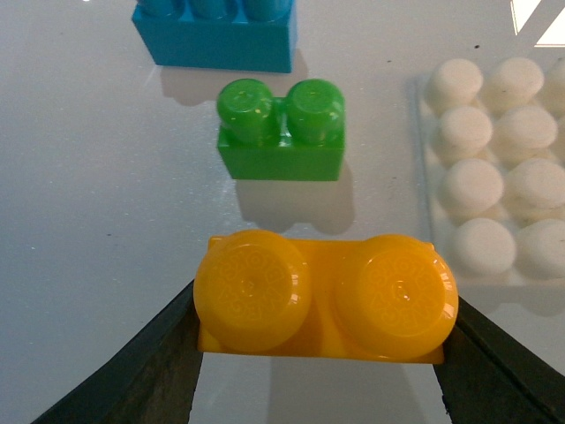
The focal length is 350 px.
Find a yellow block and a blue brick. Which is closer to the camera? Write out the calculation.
Yellow block: pixel (373, 299), depth: about 7.1 cm
Blue brick: pixel (232, 41), depth: about 21.0 cm
Compare the depths: 7.1 < 21.0
Answer: yellow block
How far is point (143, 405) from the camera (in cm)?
6.2
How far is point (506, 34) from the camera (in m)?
0.233
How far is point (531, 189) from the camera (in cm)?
16.9
